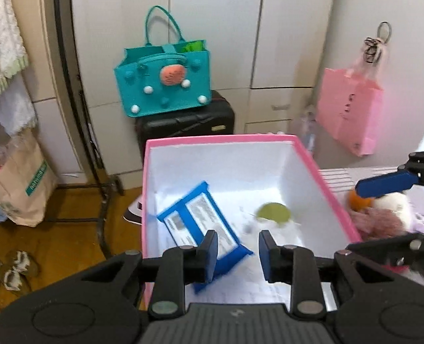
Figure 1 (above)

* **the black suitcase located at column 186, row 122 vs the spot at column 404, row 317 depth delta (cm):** 78.4
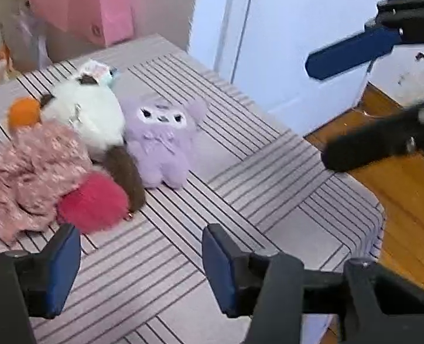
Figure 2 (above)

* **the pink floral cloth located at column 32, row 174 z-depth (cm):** 33.0
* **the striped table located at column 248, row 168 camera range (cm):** 45.2
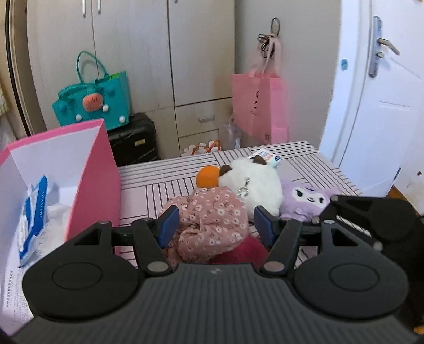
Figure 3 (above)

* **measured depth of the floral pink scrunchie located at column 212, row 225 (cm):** 16.9
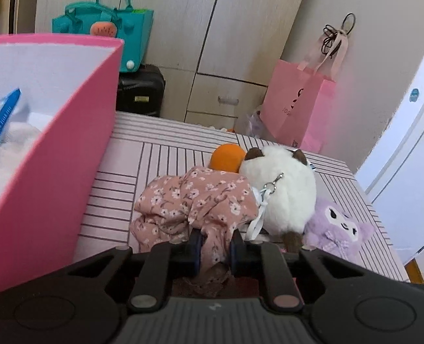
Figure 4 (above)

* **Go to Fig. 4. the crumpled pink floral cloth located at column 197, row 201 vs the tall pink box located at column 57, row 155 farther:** crumpled pink floral cloth
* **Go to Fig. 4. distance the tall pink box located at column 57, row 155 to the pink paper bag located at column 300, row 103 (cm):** 72.2
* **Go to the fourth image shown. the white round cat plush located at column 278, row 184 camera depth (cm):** 19.3
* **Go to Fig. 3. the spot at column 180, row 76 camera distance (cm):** 90.8
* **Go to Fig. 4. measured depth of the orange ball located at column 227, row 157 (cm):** 24.7
